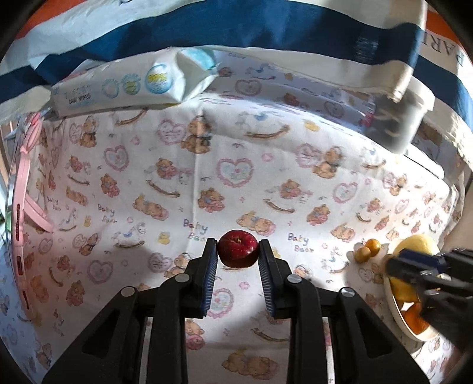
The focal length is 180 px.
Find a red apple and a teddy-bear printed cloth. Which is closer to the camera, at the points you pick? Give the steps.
Red apple: pixel (238, 248), depth ≈ 11.4 cm
Teddy-bear printed cloth: pixel (207, 164), depth ≈ 17.4 cm
Comparison: 11.4 < 17.4
Answer: red apple
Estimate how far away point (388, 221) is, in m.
0.216
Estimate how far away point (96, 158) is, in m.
0.164
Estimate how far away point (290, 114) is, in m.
0.162
